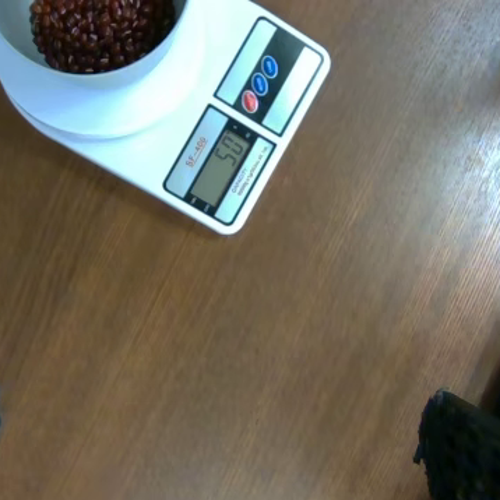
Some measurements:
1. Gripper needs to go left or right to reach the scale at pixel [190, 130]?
Left, I think.
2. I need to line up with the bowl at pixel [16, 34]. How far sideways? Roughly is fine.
Should be 12 cm left.
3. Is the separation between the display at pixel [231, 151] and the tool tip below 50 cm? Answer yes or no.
Yes
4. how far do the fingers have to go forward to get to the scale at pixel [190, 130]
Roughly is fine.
About 25 cm, forward only.
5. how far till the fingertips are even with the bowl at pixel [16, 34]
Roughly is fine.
Around 23 cm forward.
